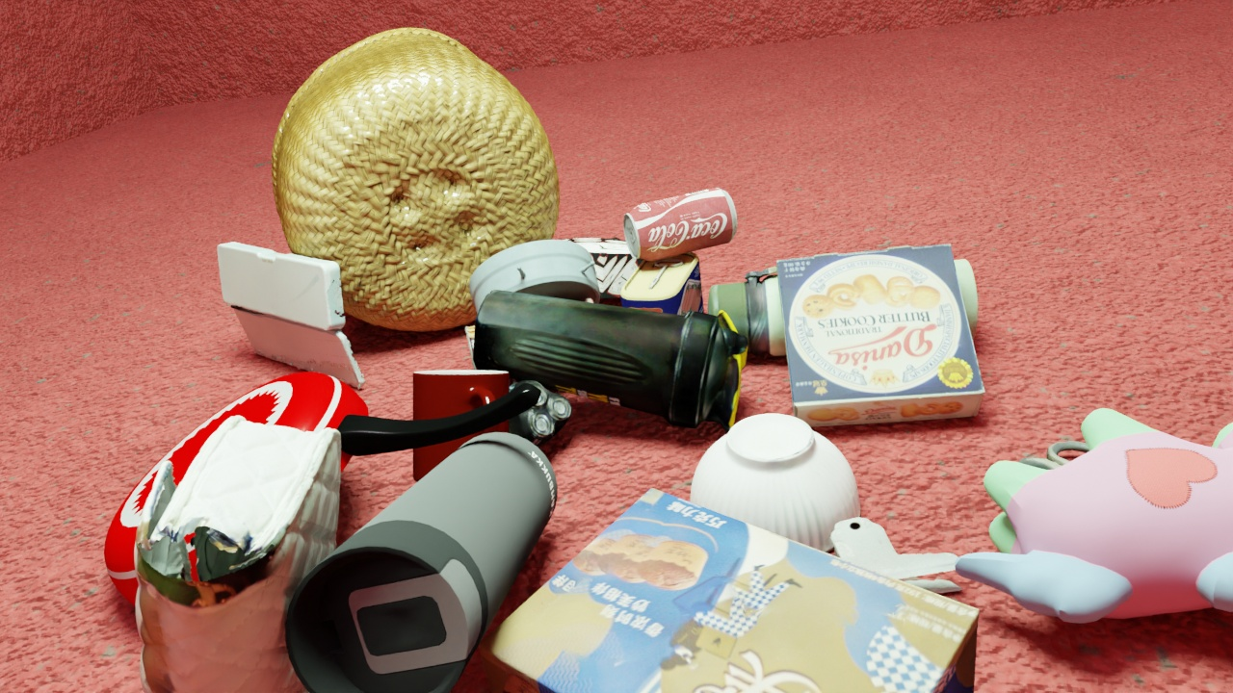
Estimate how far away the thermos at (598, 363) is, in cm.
73.4
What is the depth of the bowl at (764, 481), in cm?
61.0
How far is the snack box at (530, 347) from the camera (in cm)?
82.5
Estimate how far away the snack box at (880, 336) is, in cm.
72.0
